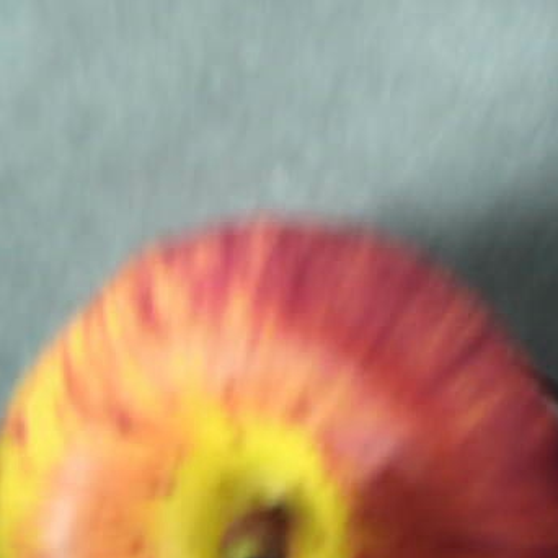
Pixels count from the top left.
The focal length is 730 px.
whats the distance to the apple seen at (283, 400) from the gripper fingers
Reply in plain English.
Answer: The fingertips are 6.2 centimeters from the apple seen at (283, 400).
